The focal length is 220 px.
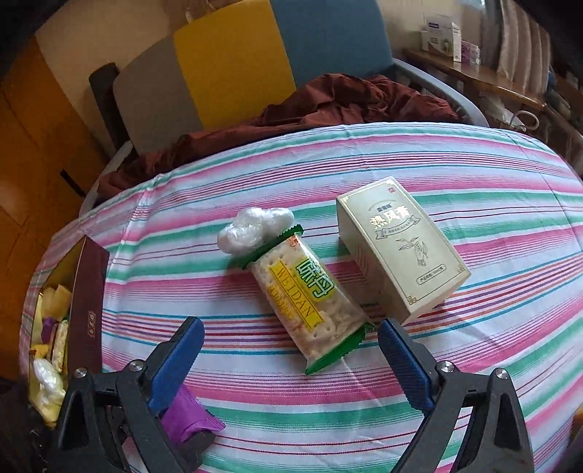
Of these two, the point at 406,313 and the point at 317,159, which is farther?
the point at 317,159

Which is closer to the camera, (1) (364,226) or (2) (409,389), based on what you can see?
(2) (409,389)

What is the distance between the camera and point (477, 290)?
13.8 centimetres

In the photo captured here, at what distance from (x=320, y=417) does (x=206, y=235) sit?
8.07 inches

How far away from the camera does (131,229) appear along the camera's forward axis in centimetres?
28.6

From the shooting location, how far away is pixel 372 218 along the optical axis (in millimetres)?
140

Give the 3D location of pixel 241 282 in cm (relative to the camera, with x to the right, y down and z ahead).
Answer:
(-4.3, 2.5, 19.3)

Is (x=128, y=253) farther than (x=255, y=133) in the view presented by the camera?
No

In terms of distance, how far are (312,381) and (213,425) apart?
81 mm

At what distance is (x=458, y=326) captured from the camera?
5.11 inches

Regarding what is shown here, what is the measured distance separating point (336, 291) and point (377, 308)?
0.119ft

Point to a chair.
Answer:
(233, 62)

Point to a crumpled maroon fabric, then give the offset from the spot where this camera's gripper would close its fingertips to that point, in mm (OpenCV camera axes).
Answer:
[328,102], offset (77, -347, 246)

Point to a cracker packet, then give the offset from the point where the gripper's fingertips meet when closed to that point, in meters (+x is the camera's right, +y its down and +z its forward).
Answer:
(310,302), offset (0.013, -0.004, 0.023)

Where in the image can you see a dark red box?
(87, 298)

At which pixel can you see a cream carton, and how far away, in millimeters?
[401, 247], 124 millimeters

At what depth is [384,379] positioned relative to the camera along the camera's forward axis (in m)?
0.13

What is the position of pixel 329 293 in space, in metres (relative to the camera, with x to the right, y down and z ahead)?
(0.027, 0.026, 0.152)

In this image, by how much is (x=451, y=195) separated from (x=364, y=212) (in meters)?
0.14

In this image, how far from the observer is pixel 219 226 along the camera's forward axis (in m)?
0.23

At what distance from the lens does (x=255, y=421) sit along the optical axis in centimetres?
12.9

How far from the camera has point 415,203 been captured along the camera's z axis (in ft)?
0.45
